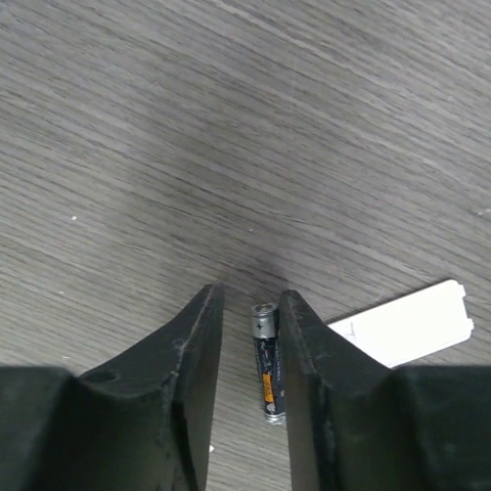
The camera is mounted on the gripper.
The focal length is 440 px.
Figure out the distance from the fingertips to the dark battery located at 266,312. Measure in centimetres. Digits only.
0.8
